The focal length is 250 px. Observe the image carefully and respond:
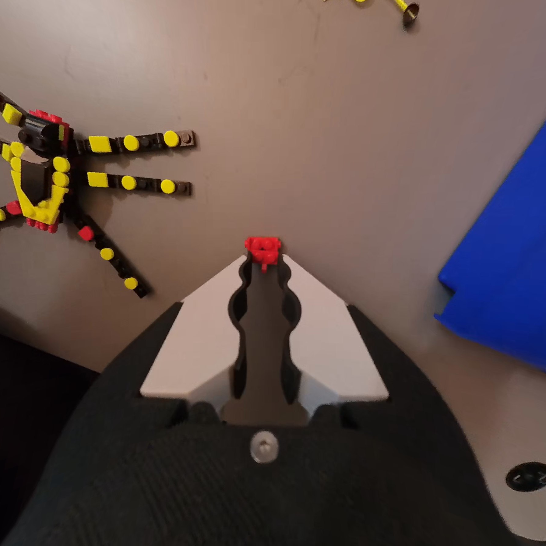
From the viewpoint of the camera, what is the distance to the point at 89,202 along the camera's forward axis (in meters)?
0.159

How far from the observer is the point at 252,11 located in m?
0.128

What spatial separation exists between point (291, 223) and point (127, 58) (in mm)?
129

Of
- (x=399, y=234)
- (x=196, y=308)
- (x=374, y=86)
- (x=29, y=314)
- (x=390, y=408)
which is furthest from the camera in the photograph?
(x=29, y=314)

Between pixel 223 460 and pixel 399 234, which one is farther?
pixel 399 234

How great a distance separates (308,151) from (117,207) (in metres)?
0.126

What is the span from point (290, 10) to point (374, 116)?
6.7cm

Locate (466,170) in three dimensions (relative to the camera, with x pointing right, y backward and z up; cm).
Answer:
(11.1, -14.5, 5.8)

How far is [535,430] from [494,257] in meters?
0.174

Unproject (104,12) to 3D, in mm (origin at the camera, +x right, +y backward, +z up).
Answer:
(-89, -130, 138)

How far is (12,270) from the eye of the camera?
6.86 inches

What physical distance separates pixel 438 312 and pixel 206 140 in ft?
0.613

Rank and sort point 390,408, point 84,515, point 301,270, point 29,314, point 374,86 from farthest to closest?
1. point 29,314
2. point 374,86
3. point 301,270
4. point 390,408
5. point 84,515

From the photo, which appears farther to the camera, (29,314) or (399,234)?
(29,314)

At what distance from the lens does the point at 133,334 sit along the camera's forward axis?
0.609 ft

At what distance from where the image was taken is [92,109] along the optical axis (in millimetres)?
143

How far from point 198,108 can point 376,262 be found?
143 millimetres

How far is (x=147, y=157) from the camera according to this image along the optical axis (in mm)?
150

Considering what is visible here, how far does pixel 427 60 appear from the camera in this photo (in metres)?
0.132

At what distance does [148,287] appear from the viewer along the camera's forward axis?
0.571 feet

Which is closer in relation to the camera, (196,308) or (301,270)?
(196,308)

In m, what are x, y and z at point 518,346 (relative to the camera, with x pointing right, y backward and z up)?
(0.091, -0.093, -0.027)

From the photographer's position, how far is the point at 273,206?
0.155m
